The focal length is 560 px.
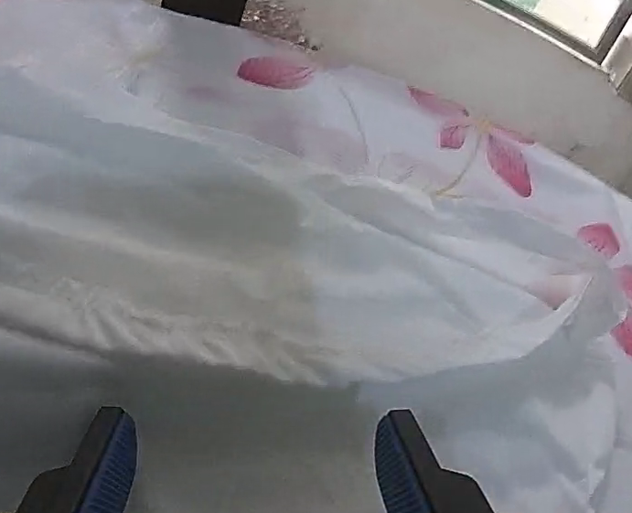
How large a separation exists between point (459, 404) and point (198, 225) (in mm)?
94

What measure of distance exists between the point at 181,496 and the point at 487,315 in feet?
0.398

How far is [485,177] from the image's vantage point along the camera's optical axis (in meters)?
0.307

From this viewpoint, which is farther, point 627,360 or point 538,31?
point 538,31

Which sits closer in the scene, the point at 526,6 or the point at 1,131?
the point at 1,131

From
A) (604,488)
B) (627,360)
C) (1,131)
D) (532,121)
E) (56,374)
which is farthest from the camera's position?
(532,121)

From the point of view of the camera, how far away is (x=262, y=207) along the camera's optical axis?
0.594 ft

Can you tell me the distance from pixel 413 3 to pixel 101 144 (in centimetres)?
164.3

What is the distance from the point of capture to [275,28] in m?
1.469

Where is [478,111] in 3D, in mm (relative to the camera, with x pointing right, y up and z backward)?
(548, 484, -1795)

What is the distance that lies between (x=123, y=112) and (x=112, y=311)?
0.277 ft

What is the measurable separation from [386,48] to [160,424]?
5.760 ft

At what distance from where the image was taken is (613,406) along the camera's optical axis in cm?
20.3

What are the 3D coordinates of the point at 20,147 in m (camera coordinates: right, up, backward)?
(-0.093, 0.036, -0.161)

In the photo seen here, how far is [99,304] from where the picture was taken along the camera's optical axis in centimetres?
13.3

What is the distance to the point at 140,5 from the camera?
1.087 ft

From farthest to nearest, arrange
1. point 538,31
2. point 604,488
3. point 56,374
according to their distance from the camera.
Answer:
point 538,31 > point 604,488 > point 56,374

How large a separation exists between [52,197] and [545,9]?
1.919m

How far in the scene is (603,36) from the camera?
163.7 cm

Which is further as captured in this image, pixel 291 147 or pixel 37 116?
pixel 291 147

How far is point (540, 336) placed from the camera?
191 mm

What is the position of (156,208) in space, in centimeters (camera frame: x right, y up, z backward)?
(-4.7, 1.5, -16.5)

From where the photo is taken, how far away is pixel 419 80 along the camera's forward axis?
5.786 feet
